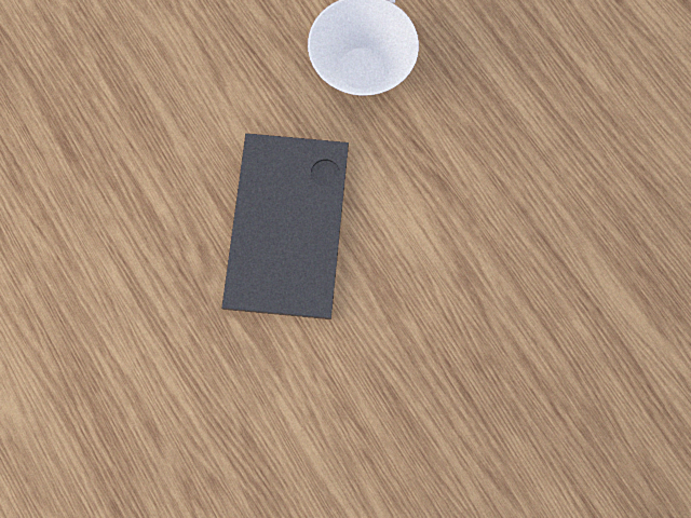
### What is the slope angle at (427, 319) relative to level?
0°.

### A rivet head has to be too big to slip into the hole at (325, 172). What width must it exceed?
2.6 cm.

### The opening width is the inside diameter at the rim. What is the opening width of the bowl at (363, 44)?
9.3 cm.

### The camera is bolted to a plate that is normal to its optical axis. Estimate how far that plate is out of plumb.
76°.

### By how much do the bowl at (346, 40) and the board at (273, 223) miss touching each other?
4.3 cm.

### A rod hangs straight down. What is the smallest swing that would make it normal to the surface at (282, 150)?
0°.

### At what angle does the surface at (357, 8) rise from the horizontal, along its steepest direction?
61°.

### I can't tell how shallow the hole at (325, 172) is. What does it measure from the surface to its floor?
0.4 cm.

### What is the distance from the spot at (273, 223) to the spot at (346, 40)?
18.7 cm.

